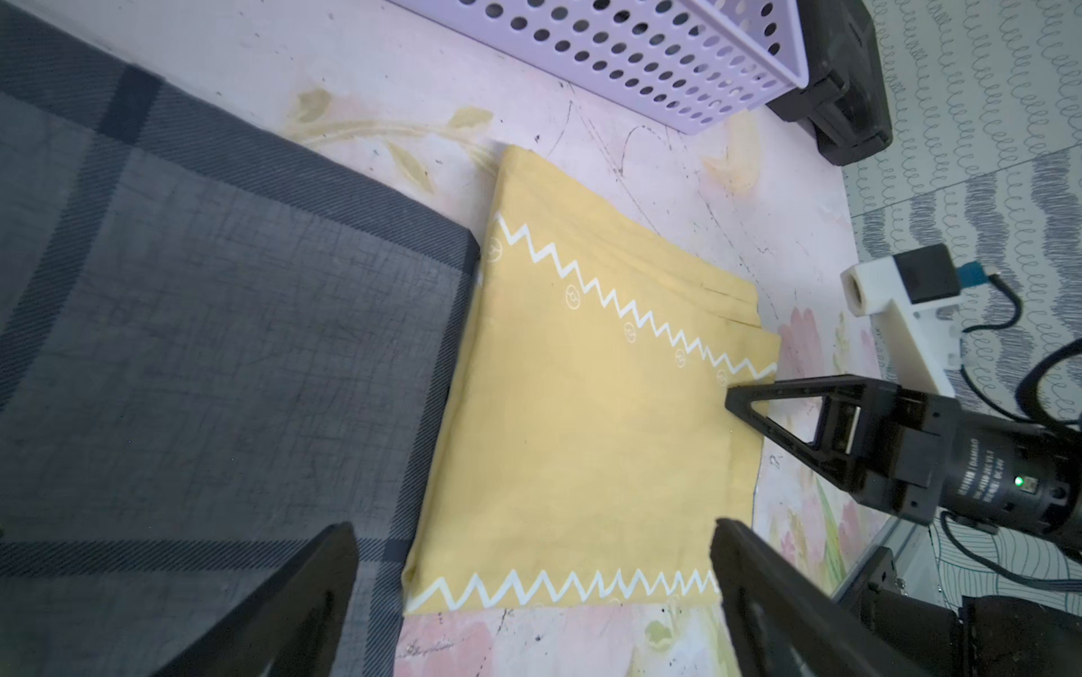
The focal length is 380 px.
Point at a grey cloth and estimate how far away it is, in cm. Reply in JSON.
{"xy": [234, 297], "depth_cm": 12.4}
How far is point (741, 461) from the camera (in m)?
0.280
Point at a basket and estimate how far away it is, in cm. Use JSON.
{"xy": [689, 62], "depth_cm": 23.1}
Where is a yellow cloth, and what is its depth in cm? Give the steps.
Location: (595, 455)
Endpoints: (562, 604), (651, 233)
Apparent size = sqrt((651 - 562)^2 + (604 - 233)^2) = 382 px
Real size ≈ 20.5 cm
Distance from the camera = focal length * real size / apparent size = 380 * 20.5 / 382 = 20.4 cm
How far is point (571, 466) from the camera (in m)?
0.188
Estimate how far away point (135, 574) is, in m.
0.106
